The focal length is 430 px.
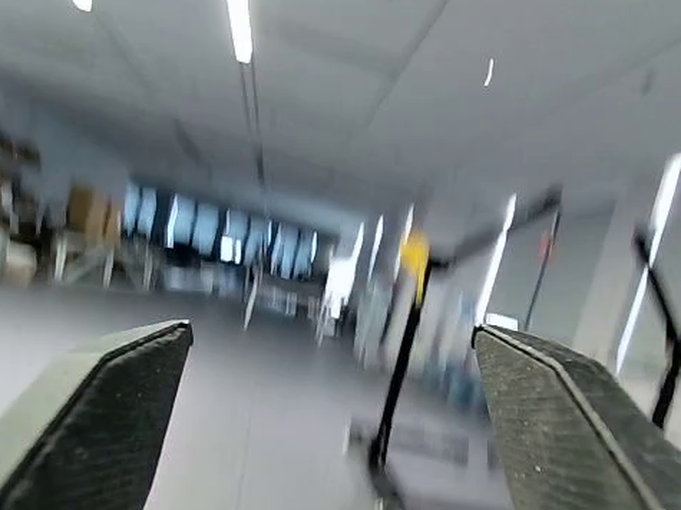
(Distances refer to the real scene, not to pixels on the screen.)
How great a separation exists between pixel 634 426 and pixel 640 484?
1.0 cm

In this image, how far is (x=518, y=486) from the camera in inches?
2.96

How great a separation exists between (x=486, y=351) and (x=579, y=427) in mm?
34

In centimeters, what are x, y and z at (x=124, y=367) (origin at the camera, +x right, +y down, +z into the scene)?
(-3.5, 1.8, 6.9)

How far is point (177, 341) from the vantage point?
0.09m

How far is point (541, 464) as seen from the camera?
6.7cm

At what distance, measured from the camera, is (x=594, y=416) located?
0.06 m

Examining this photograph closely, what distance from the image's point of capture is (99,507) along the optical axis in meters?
0.06

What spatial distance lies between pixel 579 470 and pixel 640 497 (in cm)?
1.1

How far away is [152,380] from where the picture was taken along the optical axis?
0.08m

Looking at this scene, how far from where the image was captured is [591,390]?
0.206ft

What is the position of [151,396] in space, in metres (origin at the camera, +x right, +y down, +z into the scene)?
(-0.035, 0.026, 0.078)

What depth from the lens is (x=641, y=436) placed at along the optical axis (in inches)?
2.17

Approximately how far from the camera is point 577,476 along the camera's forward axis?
5.8 cm

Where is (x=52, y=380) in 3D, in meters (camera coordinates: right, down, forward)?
(-0.042, 0.018, 0.063)
